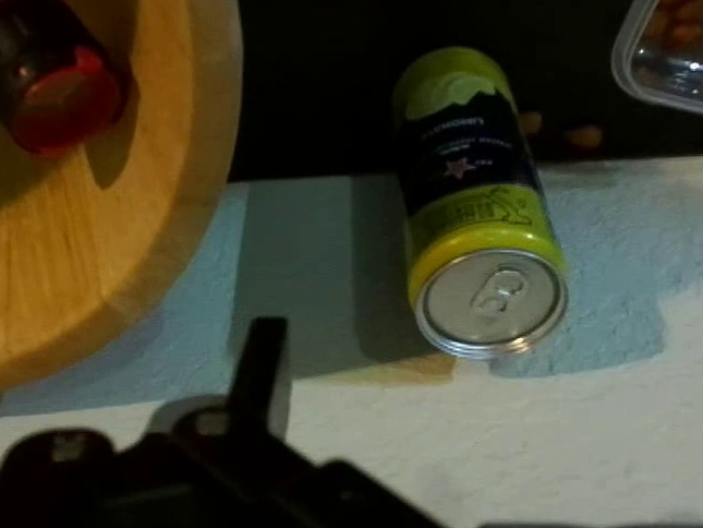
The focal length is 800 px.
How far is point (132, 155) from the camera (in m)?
0.266
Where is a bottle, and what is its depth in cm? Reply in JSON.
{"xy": [12, 32], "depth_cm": 25.1}
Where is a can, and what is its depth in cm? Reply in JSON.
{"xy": [470, 163], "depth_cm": 29.6}
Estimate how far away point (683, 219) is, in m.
0.380
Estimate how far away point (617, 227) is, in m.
0.379
